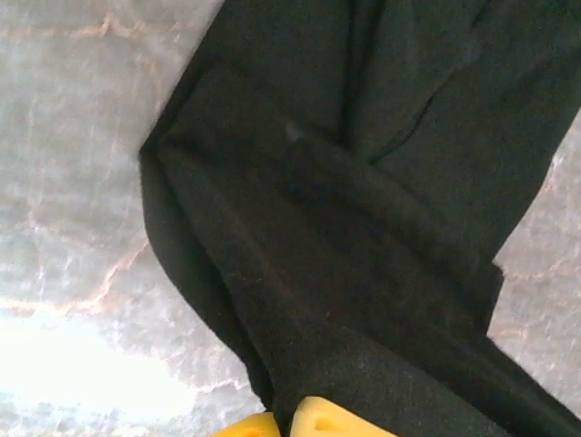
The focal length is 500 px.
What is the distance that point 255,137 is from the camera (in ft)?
0.792

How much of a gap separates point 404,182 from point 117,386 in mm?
190

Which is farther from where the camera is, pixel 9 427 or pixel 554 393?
pixel 554 393

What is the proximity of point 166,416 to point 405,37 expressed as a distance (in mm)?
236

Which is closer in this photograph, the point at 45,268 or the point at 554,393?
the point at 45,268

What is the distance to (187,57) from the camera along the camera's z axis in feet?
0.744

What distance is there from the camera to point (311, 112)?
10.06 inches

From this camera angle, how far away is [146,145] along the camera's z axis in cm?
22.3

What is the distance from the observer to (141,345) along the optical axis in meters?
0.239

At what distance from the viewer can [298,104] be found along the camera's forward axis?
25.2 centimetres

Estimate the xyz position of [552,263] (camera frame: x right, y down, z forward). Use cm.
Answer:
(21.0, 3.6, 39.6)

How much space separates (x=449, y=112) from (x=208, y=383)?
208 mm

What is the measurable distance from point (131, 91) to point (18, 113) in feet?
0.152

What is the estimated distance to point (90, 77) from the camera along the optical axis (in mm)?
208

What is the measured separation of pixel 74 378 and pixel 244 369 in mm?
89

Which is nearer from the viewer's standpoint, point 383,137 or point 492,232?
point 383,137

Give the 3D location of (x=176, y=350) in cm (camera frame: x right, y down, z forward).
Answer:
(-5.9, 6.8, 24.9)

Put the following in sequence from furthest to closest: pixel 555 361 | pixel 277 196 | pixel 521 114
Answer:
1. pixel 555 361
2. pixel 521 114
3. pixel 277 196

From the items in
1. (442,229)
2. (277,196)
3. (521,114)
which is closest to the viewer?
(277,196)

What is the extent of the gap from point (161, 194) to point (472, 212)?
20.5cm

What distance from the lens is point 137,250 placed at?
0.756 ft

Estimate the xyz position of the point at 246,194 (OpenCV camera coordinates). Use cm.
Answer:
(-2.1, -1.1, 23.6)

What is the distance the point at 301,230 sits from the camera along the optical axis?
252mm
